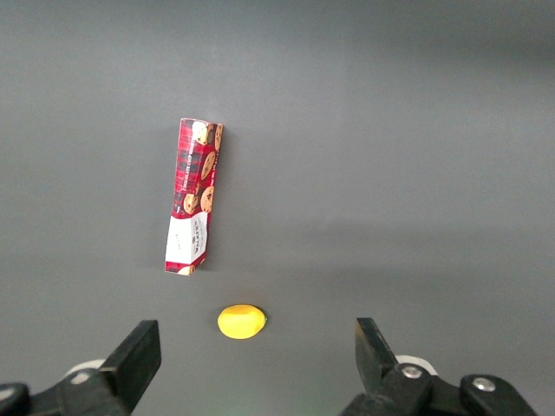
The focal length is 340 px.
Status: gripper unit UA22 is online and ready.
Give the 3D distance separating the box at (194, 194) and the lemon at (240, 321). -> 9.1 in
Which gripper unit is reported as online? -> UA22
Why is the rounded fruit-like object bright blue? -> It isn't blue; it's yellow.
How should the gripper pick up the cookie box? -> Gently across its narrow sides, without crushing it.
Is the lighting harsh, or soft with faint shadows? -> Soft, with faint shadows.
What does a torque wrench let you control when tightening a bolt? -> How much turning force is applied.
